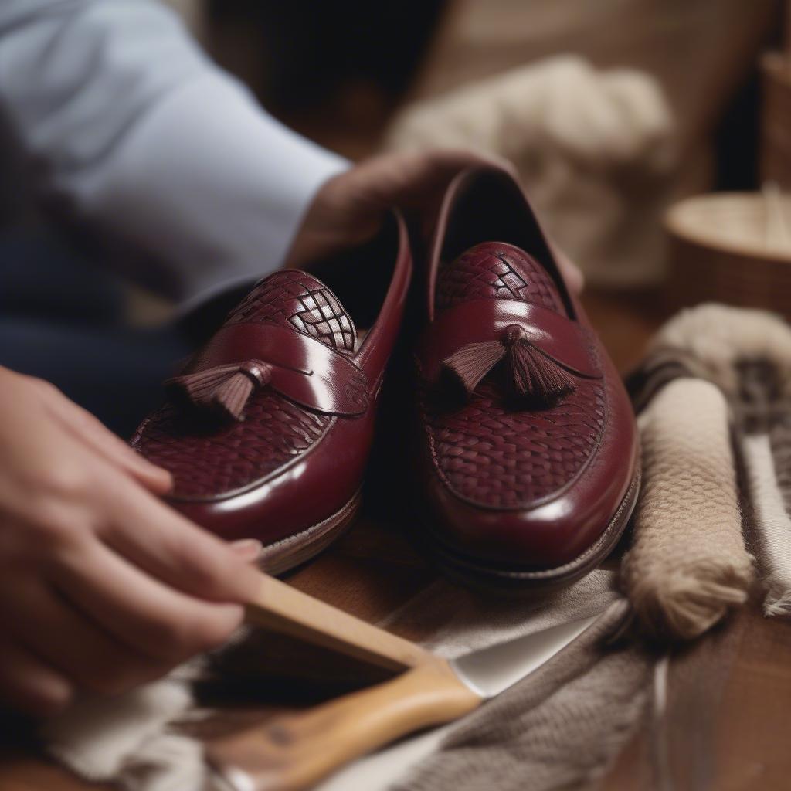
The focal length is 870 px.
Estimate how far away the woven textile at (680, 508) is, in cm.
48.7
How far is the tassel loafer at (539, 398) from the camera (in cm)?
48.8
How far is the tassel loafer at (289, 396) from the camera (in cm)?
47.2
